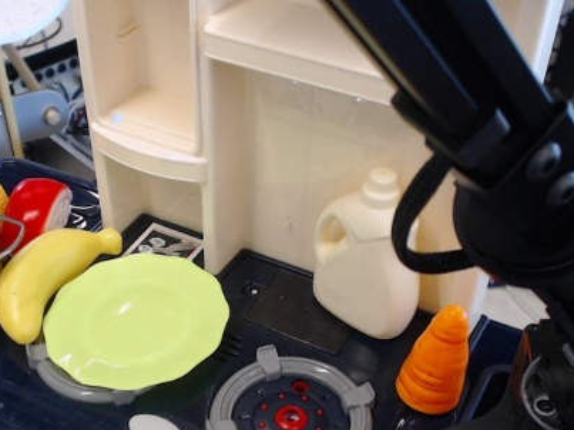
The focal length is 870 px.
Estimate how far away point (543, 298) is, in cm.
24.1
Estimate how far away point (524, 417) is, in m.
0.350
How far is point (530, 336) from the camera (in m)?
0.342
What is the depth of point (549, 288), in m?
0.212
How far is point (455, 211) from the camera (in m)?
0.233
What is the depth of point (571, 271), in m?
0.209
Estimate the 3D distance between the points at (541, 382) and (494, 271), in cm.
11.9
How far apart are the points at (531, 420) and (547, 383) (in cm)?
1.5
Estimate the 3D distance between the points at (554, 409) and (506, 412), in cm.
5.1
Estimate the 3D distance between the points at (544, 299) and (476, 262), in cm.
3.1
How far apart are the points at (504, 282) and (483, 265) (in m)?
0.008
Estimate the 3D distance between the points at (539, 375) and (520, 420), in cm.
3.8
